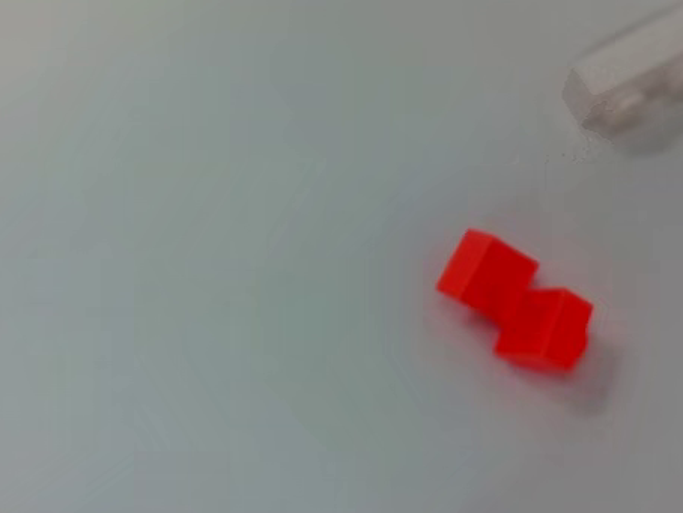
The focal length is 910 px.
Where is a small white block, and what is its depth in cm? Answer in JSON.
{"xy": [656, 60], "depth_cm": 20.8}
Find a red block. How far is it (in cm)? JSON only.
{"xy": [489, 274], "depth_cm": 20.5}
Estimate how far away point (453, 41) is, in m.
0.230
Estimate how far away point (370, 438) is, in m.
0.214
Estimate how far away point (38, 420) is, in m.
0.227
